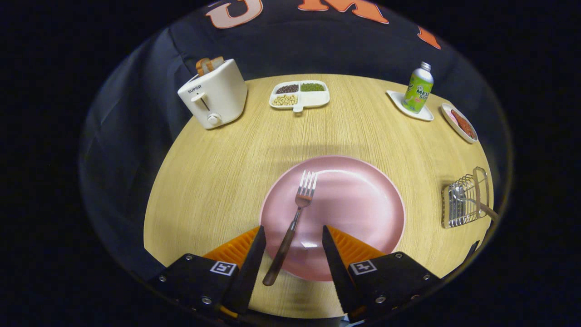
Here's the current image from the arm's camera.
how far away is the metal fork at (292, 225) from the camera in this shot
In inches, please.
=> 7.2 inches
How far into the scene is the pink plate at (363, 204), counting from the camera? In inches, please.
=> 8.1 inches
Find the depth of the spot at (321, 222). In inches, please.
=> 8.0 inches
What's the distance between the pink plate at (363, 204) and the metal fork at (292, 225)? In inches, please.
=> 4.4 inches
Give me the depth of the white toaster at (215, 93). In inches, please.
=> 10.2 inches
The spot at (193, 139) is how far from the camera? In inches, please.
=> 14.2 inches
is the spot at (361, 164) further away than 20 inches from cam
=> No
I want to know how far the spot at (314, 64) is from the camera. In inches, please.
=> 19.4 inches
